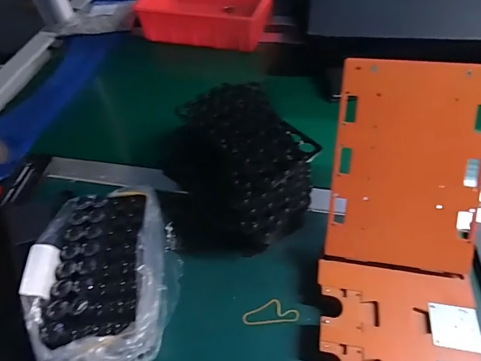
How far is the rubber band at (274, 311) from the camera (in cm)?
45.0
